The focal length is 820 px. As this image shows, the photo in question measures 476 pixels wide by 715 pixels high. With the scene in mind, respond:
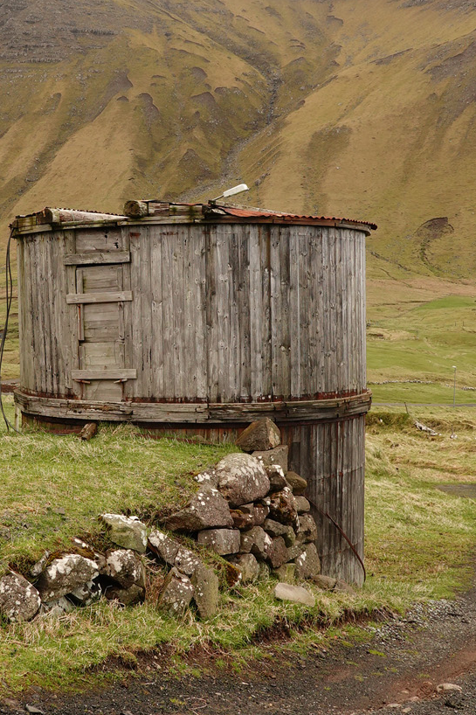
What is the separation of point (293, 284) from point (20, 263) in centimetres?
627

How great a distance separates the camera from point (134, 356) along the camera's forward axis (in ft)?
49.5

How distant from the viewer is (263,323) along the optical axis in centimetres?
1485

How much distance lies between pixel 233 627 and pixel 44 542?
286 centimetres

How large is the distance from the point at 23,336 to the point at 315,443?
21.6ft

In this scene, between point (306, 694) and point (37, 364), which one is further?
point (37, 364)

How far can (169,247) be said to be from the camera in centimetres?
1473

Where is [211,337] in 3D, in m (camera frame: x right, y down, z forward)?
(-0.49, -0.36, 14.62)

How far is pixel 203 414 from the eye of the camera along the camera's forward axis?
1470 centimetres

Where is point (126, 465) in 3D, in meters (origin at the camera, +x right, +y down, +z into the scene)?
(-1.88, 1.79, 13.67)

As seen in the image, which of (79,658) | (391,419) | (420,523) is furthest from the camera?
(391,419)

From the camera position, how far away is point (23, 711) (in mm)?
8661

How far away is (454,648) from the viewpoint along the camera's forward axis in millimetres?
13618

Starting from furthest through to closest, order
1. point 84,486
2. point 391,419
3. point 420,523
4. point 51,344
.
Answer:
point 391,419 > point 420,523 > point 51,344 > point 84,486

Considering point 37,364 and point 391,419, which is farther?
point 391,419

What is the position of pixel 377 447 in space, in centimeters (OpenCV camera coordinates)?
(679, 442, 4192)

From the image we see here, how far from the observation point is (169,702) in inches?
378

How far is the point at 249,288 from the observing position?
14.8 metres

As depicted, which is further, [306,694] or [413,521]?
[413,521]

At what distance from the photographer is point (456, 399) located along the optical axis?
6820 cm

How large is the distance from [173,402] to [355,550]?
4.93 m

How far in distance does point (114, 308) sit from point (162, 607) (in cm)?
588

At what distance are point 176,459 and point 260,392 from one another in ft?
6.65
